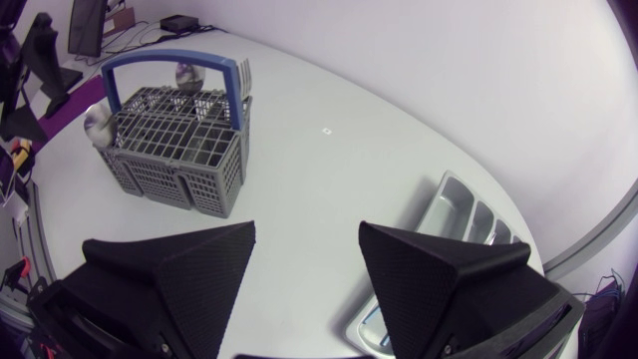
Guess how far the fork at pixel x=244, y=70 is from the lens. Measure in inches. 9.1 inches
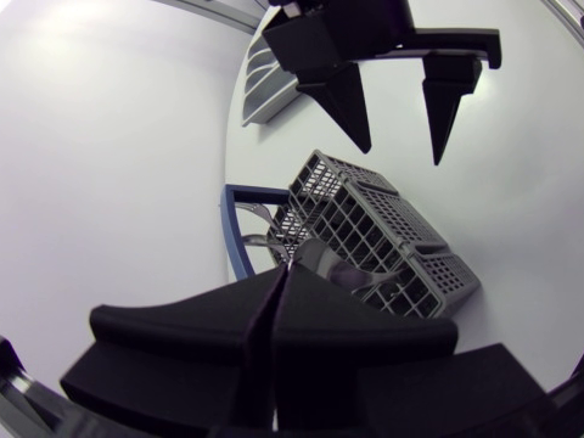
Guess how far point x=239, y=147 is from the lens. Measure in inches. 30.9 inches
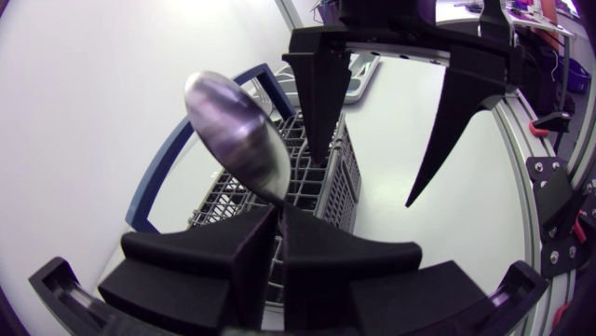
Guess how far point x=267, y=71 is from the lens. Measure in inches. 8.8 inches
